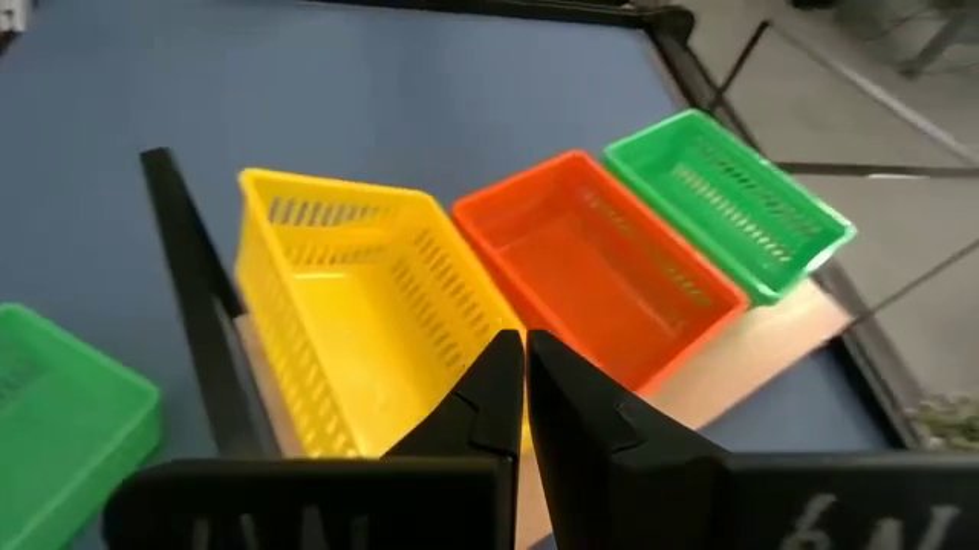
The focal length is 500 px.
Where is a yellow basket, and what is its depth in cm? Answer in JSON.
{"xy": [378, 306], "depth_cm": 29.6}
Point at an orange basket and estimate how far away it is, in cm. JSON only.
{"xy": [606, 281], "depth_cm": 35.9}
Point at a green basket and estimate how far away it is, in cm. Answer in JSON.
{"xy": [759, 226], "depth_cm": 38.7}
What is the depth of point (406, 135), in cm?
48.2
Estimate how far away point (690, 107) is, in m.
0.591
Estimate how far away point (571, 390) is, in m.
0.076
